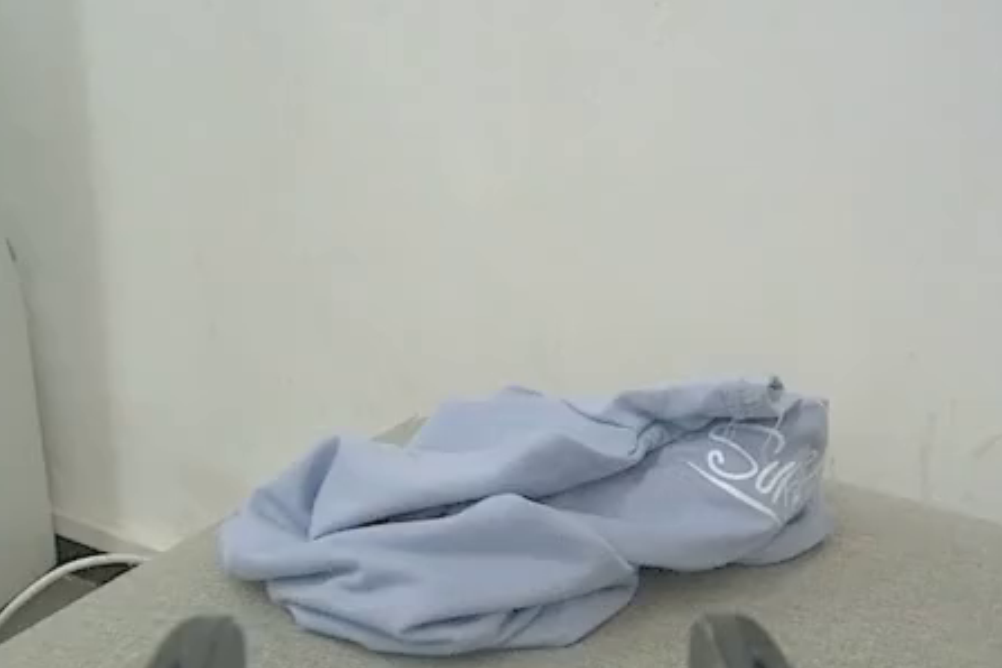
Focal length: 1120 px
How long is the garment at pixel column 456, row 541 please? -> 0.237 meters.
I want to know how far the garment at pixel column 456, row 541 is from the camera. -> 0.386 meters.
